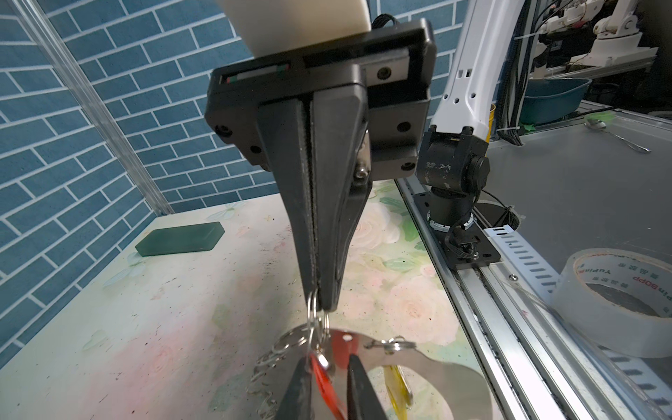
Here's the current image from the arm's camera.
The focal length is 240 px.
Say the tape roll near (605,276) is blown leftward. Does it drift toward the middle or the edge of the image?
the middle
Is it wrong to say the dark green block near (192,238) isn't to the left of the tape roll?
yes
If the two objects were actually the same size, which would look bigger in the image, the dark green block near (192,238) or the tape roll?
the tape roll
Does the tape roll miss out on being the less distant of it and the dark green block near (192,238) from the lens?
no
